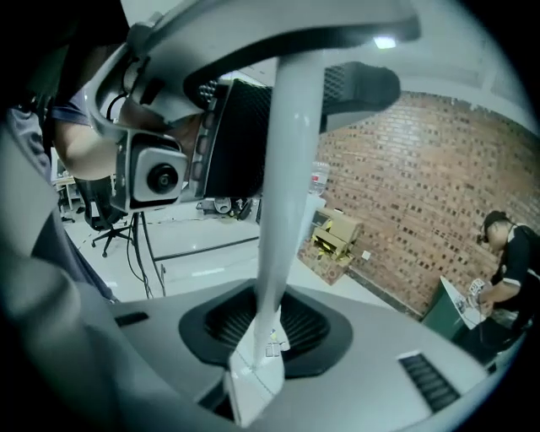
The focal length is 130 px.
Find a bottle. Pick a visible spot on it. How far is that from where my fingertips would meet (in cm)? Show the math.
Where the fingertips would meet: pixel (262, 273), depth ≈ 10.7 cm
Bottle: pixel (321, 169), depth ≈ 139.7 cm
Ahead = object depth − fingertip depth = 139.7 − 10.7 = 129.0 cm
Right of the fingertips ≈ 61.4 cm
Down from the fingertips ≈ -58.1 cm
Total distance = √(ahead² + right² + down²) = √(129.0² + 61.4² + (-58.1)²) = 154.2 cm
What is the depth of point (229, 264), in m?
1.287
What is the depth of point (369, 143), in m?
1.115
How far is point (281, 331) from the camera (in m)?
0.734
